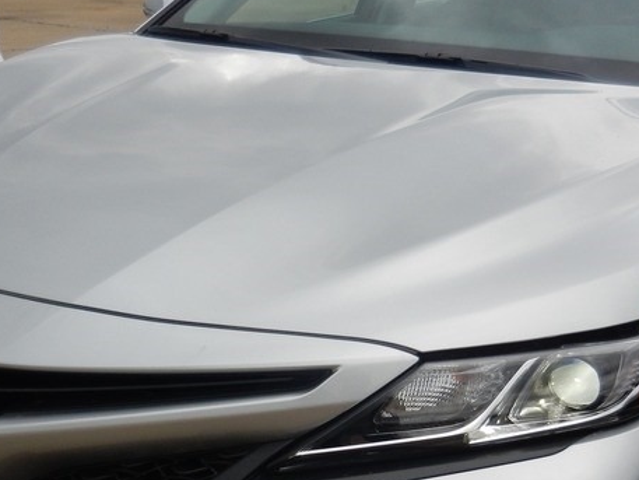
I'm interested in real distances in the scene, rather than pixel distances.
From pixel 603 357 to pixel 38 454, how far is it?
715mm

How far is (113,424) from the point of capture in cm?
138

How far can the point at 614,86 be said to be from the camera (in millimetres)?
2261

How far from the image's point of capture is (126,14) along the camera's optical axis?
1459 centimetres

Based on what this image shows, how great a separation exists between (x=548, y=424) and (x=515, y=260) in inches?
9.6

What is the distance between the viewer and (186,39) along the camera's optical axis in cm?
281

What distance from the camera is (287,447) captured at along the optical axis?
4.46 feet

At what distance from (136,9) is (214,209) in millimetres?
14425

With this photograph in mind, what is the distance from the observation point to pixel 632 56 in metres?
2.38

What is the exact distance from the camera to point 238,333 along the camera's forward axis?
4.60 feet

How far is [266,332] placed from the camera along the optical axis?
55.2 inches

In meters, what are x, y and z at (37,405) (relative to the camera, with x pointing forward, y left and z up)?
(1.44, 0.35, -0.21)

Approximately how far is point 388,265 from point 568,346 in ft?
0.85

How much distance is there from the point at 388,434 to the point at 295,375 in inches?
5.2

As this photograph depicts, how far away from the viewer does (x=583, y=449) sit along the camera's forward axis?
137 centimetres

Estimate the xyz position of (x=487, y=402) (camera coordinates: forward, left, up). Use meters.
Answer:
(1.38, -0.20, -0.20)

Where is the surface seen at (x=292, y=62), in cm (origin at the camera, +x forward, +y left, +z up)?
(247, 5, 37)
